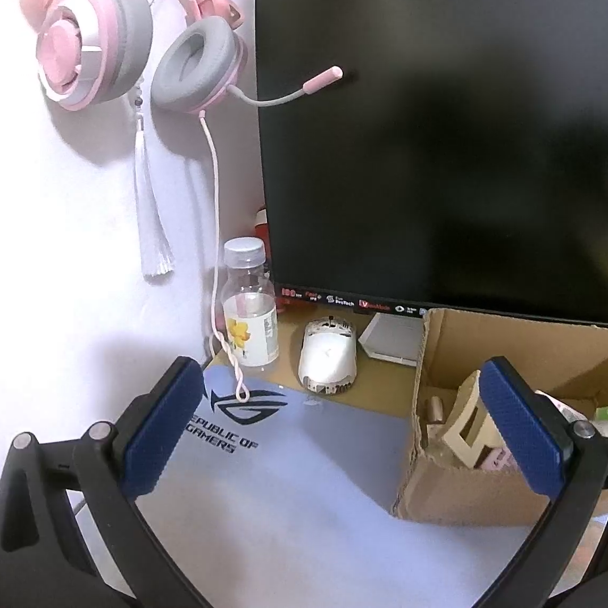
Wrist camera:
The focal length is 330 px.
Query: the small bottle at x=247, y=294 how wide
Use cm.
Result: 5.2 centimeters.
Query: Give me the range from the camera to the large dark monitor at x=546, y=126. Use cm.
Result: 18.8 centimeters.
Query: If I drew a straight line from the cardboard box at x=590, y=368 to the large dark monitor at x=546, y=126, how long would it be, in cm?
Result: 24.5 centimeters.
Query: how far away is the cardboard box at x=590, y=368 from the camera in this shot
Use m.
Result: 0.256 meters.
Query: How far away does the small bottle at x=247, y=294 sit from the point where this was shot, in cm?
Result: 31.0 centimeters.
